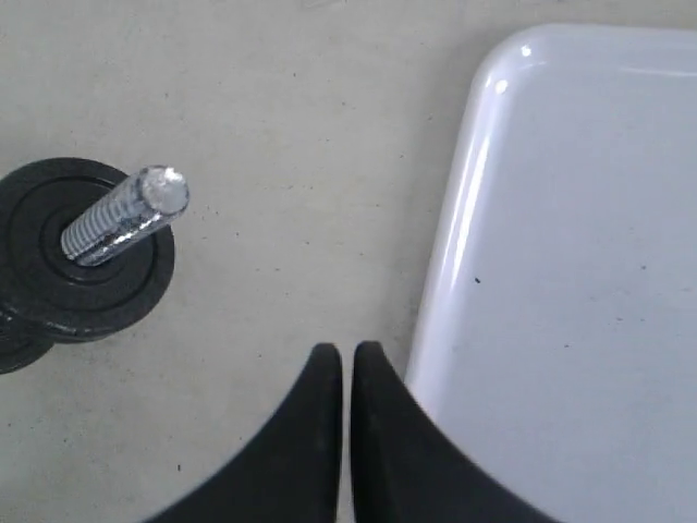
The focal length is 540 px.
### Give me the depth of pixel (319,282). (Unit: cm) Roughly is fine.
around 31 centimeters

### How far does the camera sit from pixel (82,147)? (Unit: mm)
around 394 millimeters

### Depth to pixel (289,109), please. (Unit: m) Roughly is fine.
around 0.31 meters

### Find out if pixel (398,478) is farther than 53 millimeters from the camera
yes

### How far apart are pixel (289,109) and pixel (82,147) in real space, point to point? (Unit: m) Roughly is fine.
around 0.18 meters

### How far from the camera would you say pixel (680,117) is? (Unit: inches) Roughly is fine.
around 9 inches

